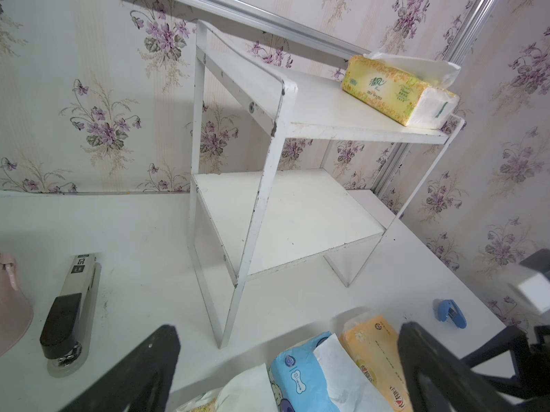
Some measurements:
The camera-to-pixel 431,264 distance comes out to 25.1in.
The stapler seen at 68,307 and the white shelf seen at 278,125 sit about 13.4in from each other.
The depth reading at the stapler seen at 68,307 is 12.0in.
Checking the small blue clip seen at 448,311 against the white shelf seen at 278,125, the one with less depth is the white shelf.
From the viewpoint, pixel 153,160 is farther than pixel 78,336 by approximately 9.2in.
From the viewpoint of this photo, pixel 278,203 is 15.1in away.
